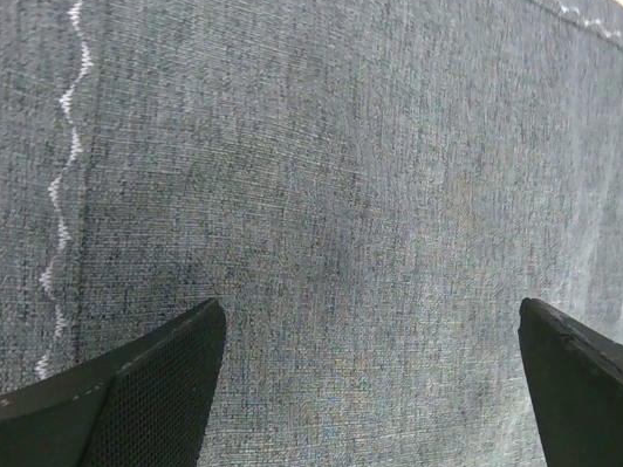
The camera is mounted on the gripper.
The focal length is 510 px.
Give me the depth of the cloth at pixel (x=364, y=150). (in m) Leave out the unit. 0.188
